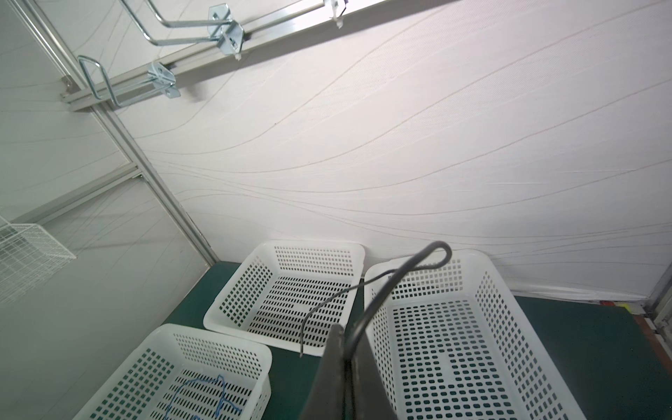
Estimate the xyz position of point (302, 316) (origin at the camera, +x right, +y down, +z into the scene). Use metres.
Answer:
(-0.115, 0.272, 0.603)

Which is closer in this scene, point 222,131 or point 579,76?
point 579,76

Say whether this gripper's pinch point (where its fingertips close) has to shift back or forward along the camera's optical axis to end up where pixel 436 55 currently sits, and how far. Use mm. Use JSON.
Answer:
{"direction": "forward", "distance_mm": 246}

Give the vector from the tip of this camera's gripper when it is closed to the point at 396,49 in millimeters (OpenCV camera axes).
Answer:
(73, -263, 255)

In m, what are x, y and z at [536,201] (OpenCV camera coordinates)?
(0.332, -0.001, 0.417)

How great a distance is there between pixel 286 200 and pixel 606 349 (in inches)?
26.79

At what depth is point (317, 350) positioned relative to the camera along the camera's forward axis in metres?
0.42

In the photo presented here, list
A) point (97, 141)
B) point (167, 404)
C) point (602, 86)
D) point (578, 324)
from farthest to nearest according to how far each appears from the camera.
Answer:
1. point (97, 141)
2. point (167, 404)
3. point (578, 324)
4. point (602, 86)

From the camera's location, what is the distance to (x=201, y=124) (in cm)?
54.6

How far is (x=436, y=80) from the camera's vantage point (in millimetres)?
357

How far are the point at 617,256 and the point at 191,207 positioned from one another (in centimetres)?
105.5

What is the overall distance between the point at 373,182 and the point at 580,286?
1.553ft

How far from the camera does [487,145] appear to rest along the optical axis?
387 millimetres

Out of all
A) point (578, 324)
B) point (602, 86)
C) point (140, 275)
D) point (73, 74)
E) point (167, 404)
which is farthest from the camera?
point (140, 275)

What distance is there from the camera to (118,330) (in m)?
0.65

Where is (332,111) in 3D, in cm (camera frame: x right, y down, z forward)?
(-2.8, -15.6, 43.1)

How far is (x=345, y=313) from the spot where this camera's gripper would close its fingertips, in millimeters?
407

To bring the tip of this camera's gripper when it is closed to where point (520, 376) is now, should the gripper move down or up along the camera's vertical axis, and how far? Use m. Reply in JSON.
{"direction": "down", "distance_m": 0.214}

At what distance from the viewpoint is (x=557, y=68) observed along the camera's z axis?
1.016 ft

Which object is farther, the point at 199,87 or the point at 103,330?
the point at 103,330

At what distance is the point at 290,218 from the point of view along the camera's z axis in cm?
64.0

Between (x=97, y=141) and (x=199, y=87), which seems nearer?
(x=199, y=87)

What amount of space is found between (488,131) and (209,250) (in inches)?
36.54

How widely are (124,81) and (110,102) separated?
0.21 m

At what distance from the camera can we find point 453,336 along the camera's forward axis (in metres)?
0.48

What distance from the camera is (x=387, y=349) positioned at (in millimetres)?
464

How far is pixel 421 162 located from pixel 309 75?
0.24 meters
